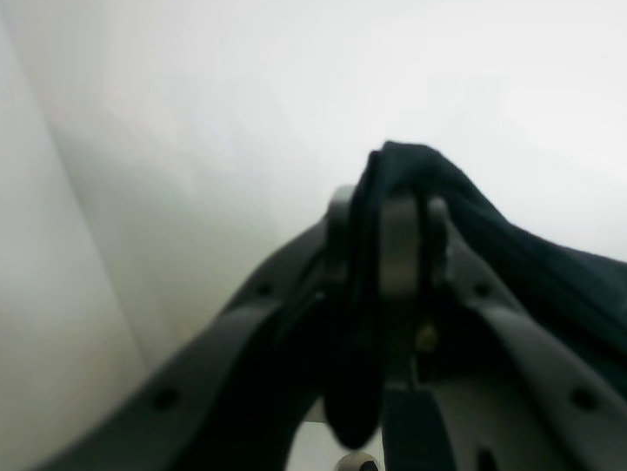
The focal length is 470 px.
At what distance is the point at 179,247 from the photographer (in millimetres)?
650

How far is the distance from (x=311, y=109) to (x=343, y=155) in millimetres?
61

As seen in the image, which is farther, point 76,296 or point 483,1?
point 76,296

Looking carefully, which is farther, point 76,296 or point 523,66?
point 76,296

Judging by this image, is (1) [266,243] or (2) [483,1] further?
(1) [266,243]

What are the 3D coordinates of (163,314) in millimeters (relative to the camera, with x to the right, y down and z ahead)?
(-208, 113, 704)

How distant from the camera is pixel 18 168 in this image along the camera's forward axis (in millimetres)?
564

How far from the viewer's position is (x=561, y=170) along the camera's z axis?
0.497m

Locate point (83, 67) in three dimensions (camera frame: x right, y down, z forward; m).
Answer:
(-0.244, -0.181, 0.551)

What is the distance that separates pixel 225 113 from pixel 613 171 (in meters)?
0.436

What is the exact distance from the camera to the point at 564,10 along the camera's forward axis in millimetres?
426

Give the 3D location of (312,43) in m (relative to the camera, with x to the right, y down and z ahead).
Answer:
(0.001, -0.195, 0.491)

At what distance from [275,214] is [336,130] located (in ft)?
0.441

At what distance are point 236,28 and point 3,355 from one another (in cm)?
42.5

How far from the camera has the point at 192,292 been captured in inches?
26.95

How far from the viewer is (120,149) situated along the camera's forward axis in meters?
0.594

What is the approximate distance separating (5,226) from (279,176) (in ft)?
0.956

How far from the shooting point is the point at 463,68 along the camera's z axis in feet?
1.543

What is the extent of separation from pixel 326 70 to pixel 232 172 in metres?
0.167

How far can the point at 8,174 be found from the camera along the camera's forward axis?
0.554 meters

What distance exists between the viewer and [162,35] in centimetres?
51.9
